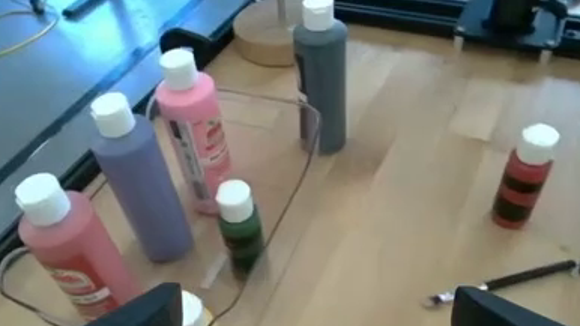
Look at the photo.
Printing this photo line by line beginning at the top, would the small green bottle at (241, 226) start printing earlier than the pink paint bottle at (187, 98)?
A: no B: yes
A
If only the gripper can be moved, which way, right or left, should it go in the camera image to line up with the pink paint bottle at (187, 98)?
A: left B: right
A
